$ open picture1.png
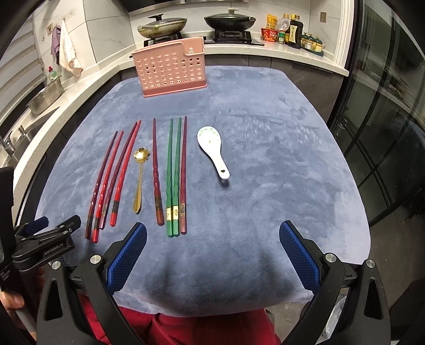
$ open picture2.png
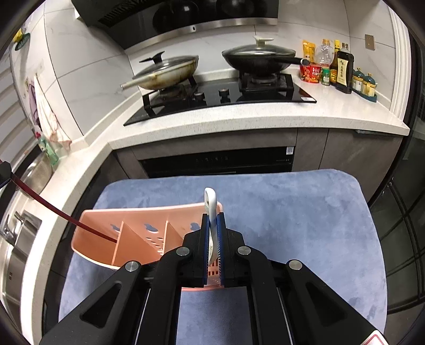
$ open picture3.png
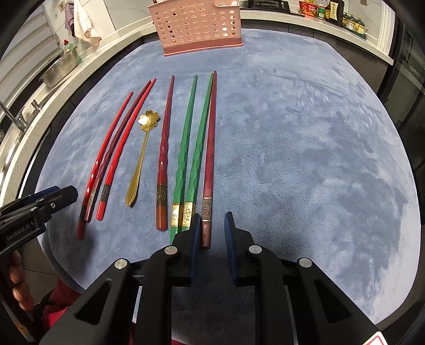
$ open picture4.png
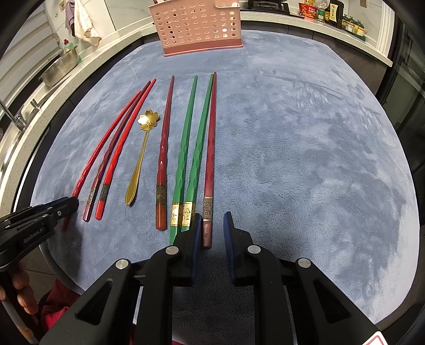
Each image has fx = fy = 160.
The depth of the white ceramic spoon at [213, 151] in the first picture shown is 253 millimetres.
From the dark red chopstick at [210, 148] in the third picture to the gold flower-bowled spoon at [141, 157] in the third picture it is 76 millimetres.
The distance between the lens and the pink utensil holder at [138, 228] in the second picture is 184 millimetres.
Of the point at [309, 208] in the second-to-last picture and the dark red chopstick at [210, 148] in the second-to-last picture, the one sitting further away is the dark red chopstick at [210, 148] in the second-to-last picture.
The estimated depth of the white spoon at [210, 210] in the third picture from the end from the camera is 110 millimetres.
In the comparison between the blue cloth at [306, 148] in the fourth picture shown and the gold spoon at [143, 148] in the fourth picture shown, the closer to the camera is the blue cloth.
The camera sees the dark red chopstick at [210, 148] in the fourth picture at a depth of 153 millimetres.
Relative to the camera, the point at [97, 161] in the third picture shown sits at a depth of 170 millimetres.
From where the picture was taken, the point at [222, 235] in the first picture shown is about 190 millimetres away.
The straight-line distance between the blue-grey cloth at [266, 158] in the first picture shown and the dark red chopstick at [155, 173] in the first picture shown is 173 millimetres.
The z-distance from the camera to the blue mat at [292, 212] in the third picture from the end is 271 millimetres.
